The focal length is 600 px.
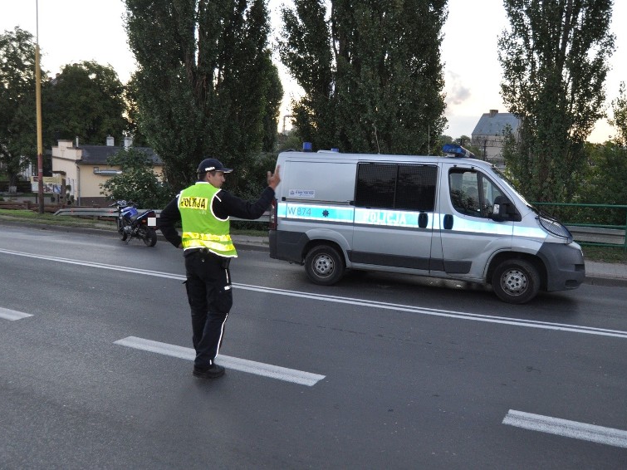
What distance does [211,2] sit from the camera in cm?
1859

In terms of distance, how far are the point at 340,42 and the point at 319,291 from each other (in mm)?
12620

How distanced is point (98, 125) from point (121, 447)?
62.6 metres

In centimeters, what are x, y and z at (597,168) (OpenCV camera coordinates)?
(776, -180, 1617)

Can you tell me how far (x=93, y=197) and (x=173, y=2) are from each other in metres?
36.5

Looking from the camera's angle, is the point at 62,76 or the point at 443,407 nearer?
the point at 443,407

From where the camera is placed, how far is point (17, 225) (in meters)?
21.8

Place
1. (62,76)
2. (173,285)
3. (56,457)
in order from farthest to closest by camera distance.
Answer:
1. (62,76)
2. (173,285)
3. (56,457)

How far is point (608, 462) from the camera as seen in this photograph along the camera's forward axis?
3.88 meters

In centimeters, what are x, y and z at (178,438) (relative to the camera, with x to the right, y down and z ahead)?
(-93, 140, 411)

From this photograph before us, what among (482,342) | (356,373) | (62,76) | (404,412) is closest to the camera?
(404,412)

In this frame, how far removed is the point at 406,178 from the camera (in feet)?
31.2

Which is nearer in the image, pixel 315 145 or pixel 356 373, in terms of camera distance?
pixel 356 373

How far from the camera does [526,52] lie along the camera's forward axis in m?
16.6

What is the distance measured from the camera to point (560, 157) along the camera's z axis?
15915mm

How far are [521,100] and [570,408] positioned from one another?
13461 mm

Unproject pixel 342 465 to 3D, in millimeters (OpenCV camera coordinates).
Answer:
(184, 1454, 3754)

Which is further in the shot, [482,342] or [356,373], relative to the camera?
[482,342]

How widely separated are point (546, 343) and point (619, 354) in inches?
29.6

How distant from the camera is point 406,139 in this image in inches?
720

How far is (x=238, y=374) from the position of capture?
542 cm

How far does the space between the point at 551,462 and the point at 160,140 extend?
17.3m

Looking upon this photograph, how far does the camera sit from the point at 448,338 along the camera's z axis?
22.4ft
